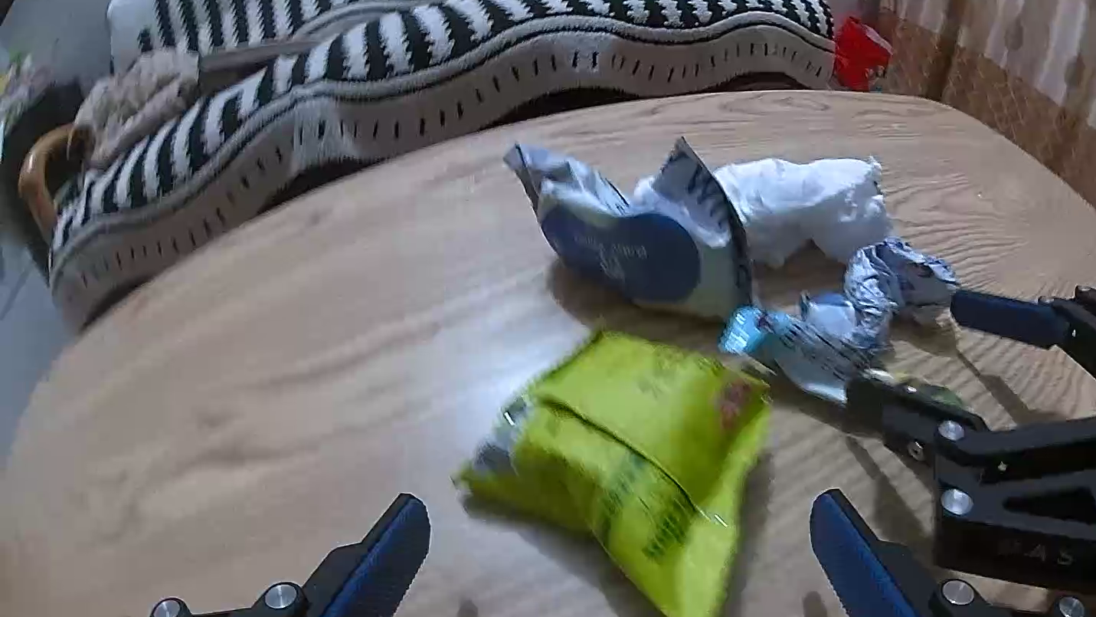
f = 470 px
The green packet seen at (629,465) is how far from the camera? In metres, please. The green packet seen at (629,465) sits about 0.108 m away.
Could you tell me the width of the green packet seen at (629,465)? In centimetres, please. roughly 6.8 cm
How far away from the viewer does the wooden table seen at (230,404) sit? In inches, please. The depth is 6.6 in.
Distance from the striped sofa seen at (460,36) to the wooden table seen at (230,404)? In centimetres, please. I get 60.4 cm.
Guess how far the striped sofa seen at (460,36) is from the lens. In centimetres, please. Somewhere near 52.7 cm.
